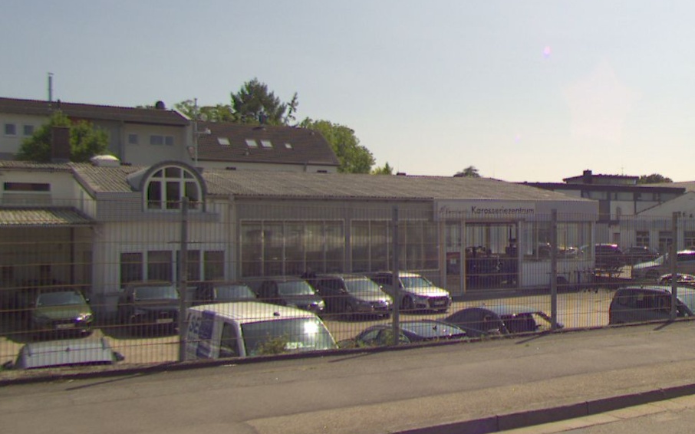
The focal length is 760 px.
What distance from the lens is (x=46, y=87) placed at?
73.3 meters

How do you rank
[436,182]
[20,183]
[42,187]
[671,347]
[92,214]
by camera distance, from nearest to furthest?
[671,347]
[92,214]
[20,183]
[42,187]
[436,182]

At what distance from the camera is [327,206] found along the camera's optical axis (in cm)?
3457

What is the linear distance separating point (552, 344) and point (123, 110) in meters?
67.2

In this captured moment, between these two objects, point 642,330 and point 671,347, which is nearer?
point 671,347

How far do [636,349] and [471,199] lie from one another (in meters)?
28.7

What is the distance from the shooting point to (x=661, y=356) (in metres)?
8.50

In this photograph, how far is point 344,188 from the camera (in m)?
38.1

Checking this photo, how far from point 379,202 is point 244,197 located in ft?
20.6

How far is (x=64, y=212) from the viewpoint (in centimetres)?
3583

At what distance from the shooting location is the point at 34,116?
65.3 metres

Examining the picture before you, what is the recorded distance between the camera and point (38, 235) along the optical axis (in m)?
37.0

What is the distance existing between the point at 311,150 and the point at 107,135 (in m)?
17.9

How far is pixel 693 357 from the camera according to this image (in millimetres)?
8466

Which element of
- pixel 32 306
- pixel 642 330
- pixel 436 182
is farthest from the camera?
pixel 436 182

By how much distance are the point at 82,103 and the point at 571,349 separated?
6848cm

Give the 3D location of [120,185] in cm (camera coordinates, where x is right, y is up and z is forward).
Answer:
(-896, 118, 3303)

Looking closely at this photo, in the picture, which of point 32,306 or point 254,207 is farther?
point 254,207

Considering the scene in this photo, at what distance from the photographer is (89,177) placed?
34964mm

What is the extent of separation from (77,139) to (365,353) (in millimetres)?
57709

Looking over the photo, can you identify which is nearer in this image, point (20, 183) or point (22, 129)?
point (20, 183)

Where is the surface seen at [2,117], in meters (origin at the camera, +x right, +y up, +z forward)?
(-25.96, 7.33, 64.43)

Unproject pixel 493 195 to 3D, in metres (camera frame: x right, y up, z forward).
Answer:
(7.68, 1.08, 39.21)
